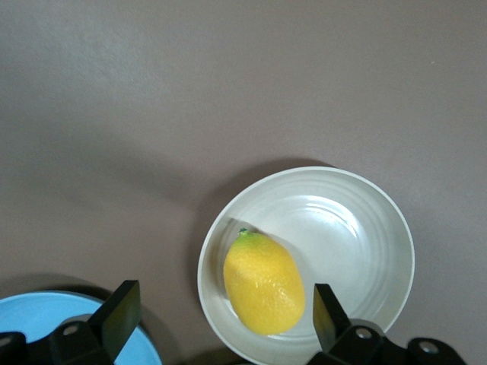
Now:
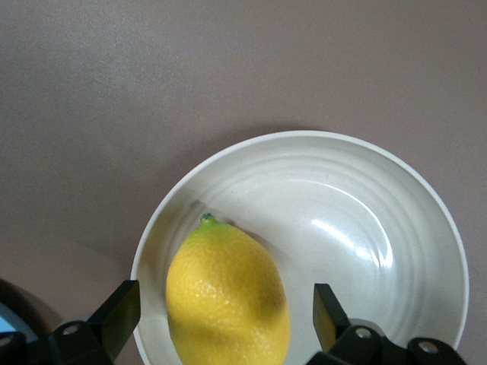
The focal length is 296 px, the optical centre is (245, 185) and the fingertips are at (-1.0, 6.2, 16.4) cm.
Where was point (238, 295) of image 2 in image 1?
[273, 278]
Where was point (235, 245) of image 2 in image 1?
[266, 248]
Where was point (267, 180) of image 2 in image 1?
[277, 198]
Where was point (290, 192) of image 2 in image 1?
[293, 204]
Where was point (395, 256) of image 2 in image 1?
[367, 236]
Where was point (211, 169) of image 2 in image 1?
[240, 198]
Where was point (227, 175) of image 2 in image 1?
[250, 199]
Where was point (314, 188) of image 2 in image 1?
[309, 199]
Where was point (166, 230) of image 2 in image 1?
[214, 240]
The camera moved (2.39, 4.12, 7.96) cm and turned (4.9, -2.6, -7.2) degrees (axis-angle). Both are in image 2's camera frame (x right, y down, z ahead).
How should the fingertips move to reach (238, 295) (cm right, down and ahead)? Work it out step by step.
Match in image 1: (273, 278)
Lens distortion: small
Corrected for the turn = (273, 278) rotated by (-4.9, 2.6, 7.2) degrees = (274, 311)
Parallax in x = 274 - 238 = 36 px
Pixels from centre = 274 - 245 = 29 px
Depth = (focal length * move right - pixels from centre * move ahead) / parallax = (296 * 2.39 - 29 * 7.96) / 36 = (707.44 - 230.84) / 36 = 476.6 / 36 = 13.2 cm
Right of the camera = (x - centre x) * depth / focal length = (238 - 245) * 13.2 / 296 = -0.3 cm
Down from the camera = (y - centre y) * depth / focal length = (295 - 185) * 13.2 / 296 = 4.9 cm
From the fingertips = (right, down, depth) - fingertips = (-0.3, 4.9, 13.2) - (-1.0, 6.2, 16.4) = (0.7, -1.3, -3.2) cm
Would the fingertips close on that exact spot? maybe
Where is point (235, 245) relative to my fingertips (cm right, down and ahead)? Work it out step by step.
Match in image 1: (266, 248)
Lens distortion: small
Corrected for the turn = (266, 248) rotated by (-4.9, 2.6, 7.2) degrees = (270, 278)
Parallax in x = 270 - 235 = 35 px
Pixels from centre = 270 - 245 = 25 px
Depth = (focal length * move right - pixels from centre * move ahead) / parallax = (296 * 2.39 - 25 * 7.96) / 35 = (707.44 - 199) / 35 = 508.44 / 35 = 14.5 cm
Right of the camera = (x - centre x) * depth / focal length = (235 - 245) * 14.5 / 296 = -0.5 cm
Down from the camera = (y - centre y) * depth / focal length = (245 - 185) * 14.5 / 296 = 2.9 cm
From the fingertips = (right, down, depth) - fingertips = (-0.5, 2.9, 14.5) - (-1.0, 6.2, 16.4) = (0.5, -3.3, -1.9) cm
Would the fingertips close on that exact spot? no
